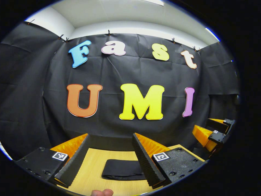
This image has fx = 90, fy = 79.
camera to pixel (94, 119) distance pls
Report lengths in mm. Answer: 569 mm
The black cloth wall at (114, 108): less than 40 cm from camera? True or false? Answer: false
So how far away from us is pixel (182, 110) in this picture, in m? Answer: 0.674 m
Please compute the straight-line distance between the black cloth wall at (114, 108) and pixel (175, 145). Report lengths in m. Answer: 0.740 m
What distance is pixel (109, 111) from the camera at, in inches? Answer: 23.2 in
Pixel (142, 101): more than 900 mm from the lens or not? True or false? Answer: false
